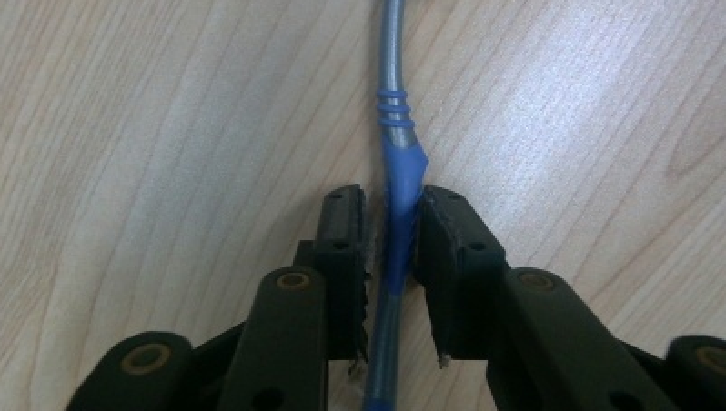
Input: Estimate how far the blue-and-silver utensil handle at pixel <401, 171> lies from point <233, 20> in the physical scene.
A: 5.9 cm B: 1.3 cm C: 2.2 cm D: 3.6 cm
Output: A
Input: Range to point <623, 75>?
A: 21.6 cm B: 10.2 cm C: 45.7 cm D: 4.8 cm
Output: B
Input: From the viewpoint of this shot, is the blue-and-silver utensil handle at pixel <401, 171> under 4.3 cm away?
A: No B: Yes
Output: A
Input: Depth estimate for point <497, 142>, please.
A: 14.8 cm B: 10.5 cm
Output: B
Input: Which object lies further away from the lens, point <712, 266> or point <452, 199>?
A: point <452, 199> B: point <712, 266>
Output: B
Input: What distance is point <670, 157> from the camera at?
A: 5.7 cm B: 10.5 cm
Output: B
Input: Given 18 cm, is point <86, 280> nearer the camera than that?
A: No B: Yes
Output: B
